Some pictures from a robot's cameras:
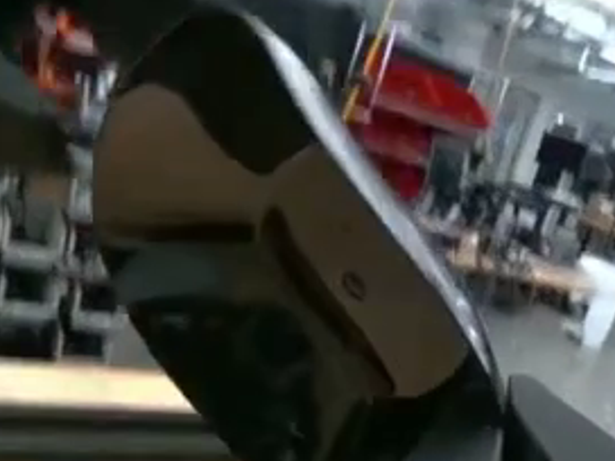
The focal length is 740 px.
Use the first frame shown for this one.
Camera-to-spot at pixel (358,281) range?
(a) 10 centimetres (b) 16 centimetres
(a)
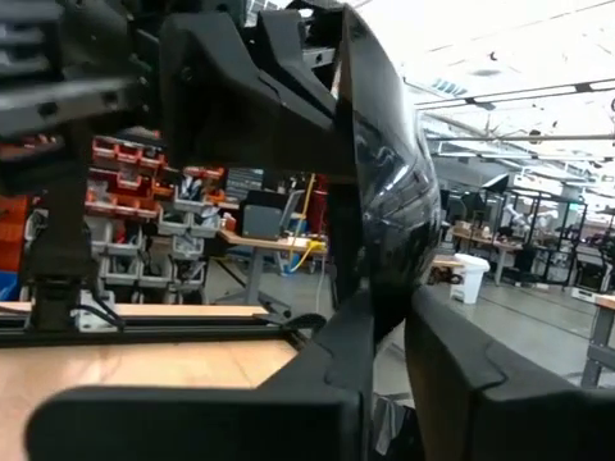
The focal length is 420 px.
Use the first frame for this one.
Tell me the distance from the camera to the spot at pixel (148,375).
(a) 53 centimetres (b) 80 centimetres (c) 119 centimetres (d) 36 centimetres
(b)
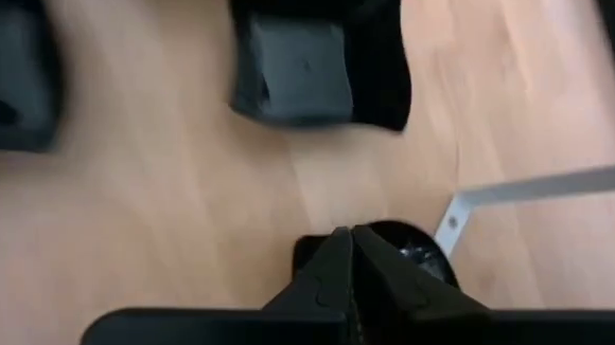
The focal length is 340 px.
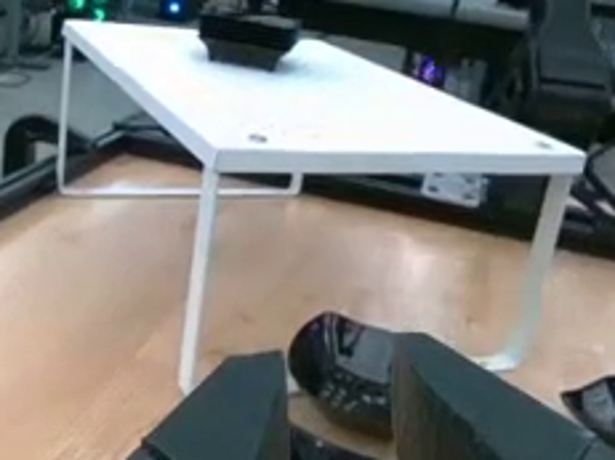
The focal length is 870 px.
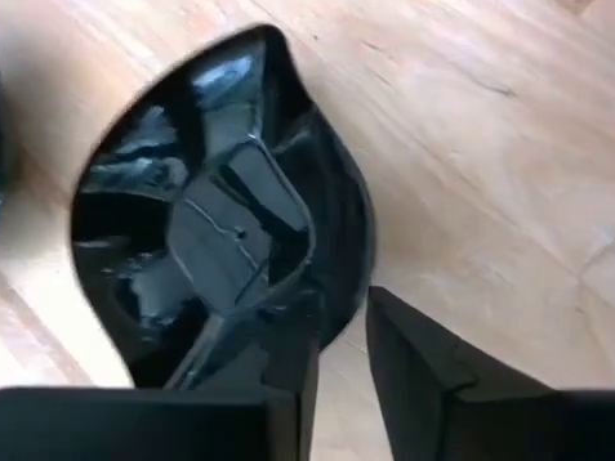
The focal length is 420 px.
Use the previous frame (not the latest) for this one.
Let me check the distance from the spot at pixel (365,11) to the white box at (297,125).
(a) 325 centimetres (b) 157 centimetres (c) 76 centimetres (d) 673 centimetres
(c)
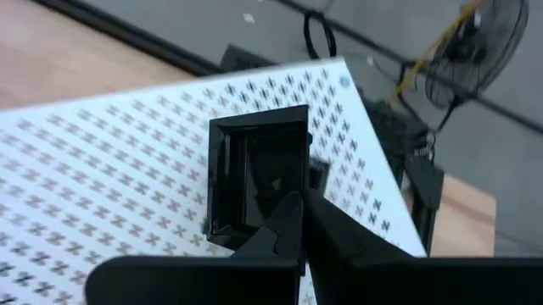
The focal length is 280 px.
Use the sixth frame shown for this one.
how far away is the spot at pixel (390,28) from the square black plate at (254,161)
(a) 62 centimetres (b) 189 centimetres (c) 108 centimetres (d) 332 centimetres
(b)
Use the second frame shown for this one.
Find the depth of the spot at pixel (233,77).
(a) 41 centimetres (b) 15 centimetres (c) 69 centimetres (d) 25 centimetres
(b)
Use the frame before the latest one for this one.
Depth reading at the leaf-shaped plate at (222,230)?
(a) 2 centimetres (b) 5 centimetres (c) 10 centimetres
(c)
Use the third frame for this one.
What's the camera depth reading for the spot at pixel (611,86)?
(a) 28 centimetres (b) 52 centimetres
(a)
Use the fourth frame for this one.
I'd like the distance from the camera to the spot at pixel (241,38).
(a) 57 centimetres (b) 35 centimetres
(a)
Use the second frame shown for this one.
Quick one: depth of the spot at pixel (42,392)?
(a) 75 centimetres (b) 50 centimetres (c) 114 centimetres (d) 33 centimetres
(b)
